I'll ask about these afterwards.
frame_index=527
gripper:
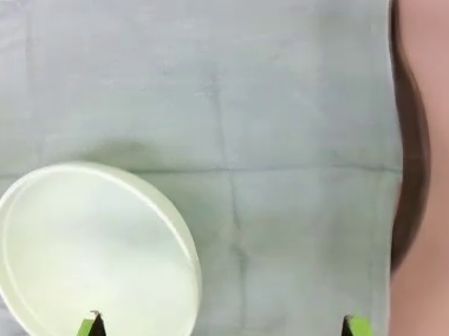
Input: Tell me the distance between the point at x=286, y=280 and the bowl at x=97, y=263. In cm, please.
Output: It comes to 10.5 centimeters.
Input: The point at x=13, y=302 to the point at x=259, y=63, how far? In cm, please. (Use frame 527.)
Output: Best guess: 17.9 centimeters.
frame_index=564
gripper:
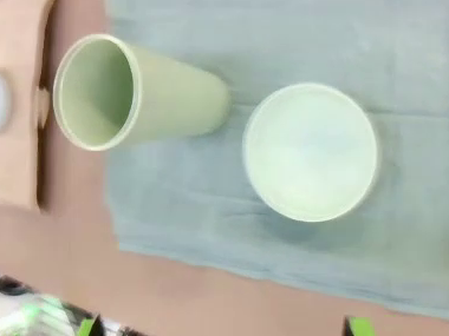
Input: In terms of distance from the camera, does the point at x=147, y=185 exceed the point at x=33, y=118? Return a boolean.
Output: false
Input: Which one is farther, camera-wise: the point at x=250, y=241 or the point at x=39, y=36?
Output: The point at x=39, y=36 is farther.
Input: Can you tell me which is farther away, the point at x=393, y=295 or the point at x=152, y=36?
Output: The point at x=152, y=36 sits farther back.
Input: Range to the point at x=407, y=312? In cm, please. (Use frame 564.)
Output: I'd estimate 37.3 centimeters.
